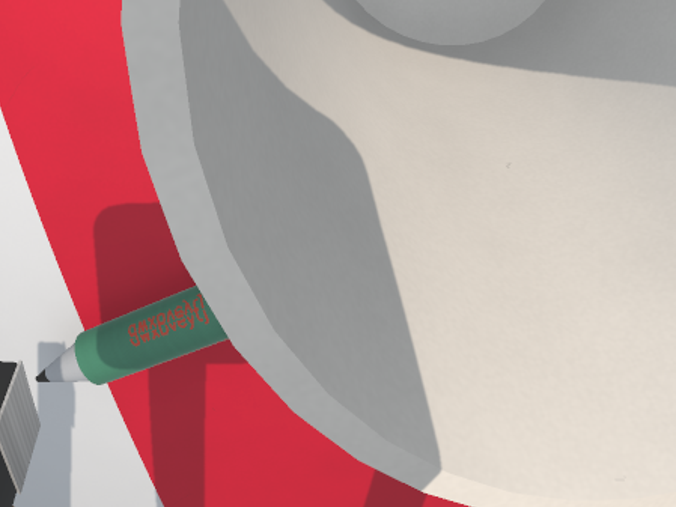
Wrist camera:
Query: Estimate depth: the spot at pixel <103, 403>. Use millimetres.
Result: Looking through the camera, the spot at pixel <103, 403> is about 198 millimetres away.
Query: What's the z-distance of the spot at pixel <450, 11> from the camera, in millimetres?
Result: The range from the camera to the spot at pixel <450, 11> is 135 millimetres.
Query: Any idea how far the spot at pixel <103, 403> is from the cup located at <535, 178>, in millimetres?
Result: The spot at pixel <103, 403> and the cup located at <535, 178> sit about 157 millimetres from each other.
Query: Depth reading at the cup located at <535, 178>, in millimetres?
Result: By my estimate, the cup located at <535, 178> is 97 millimetres from the camera.
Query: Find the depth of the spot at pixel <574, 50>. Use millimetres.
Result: The camera sees the spot at pixel <574, 50> at a depth of 119 millimetres.
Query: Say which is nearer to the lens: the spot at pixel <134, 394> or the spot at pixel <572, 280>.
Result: For the spot at pixel <134, 394> versus the spot at pixel <572, 280>, closer to the camera is the spot at pixel <572, 280>.
